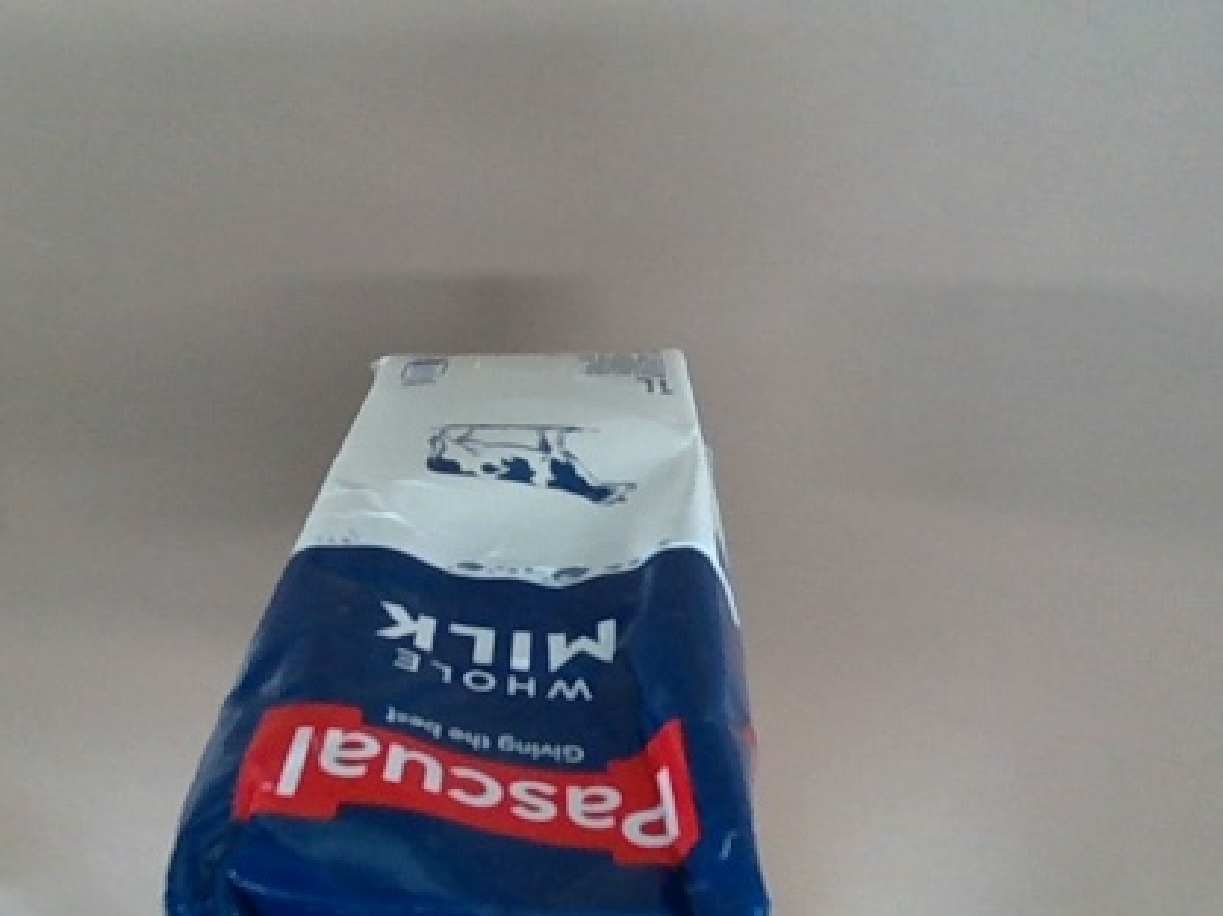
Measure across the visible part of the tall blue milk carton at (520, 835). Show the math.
True size: about 5.8 cm
Edge pixels: (179, 843), (754, 831)
Size in the image = sqrt((754 - 179)^2 + (843 - 831)^2) = 575 px
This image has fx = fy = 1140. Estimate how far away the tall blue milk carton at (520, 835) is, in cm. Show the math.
Distance = focal length * true size / size in the image = 1140 * 5.8 / 575 = 11.5 cm
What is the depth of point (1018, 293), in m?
0.402
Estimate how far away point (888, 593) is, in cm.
47.5
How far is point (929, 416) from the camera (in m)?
0.432
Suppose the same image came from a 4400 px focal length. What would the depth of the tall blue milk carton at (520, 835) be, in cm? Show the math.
Distance = focal length * true size / size in the image = 4400 * 5.8 / 575 = 44.4 cm
